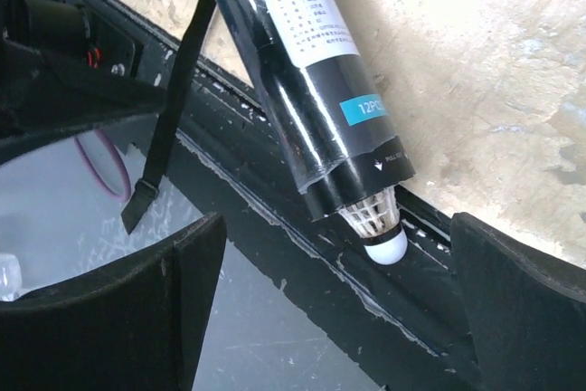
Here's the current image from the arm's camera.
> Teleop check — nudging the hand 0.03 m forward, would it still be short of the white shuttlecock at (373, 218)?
Yes
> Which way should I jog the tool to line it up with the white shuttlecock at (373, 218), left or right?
Right
